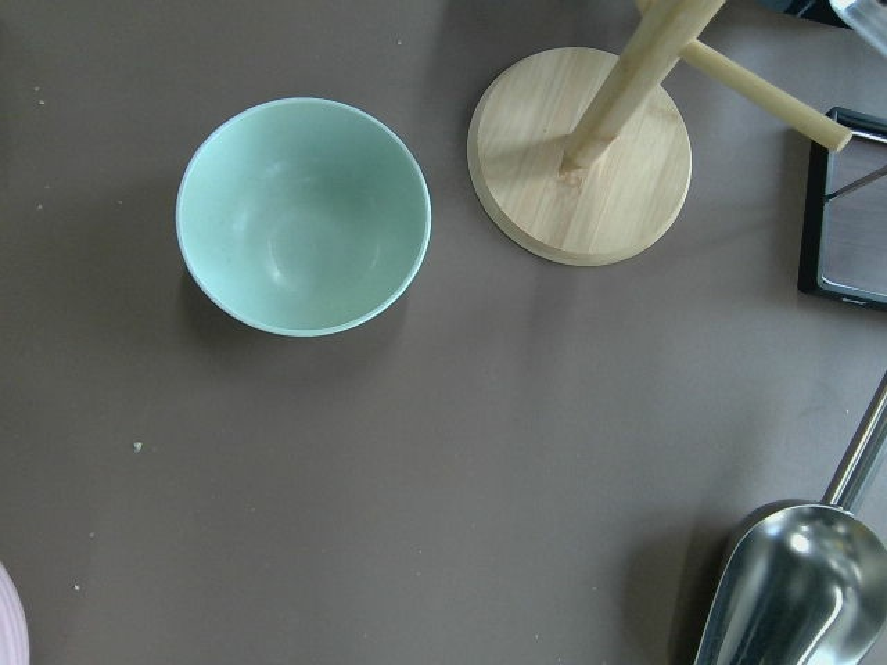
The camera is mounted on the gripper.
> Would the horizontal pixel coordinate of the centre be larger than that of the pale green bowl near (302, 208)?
Yes
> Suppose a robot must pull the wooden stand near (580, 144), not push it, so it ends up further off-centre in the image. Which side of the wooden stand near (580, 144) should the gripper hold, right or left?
Right
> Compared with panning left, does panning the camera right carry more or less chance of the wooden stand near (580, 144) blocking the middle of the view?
More
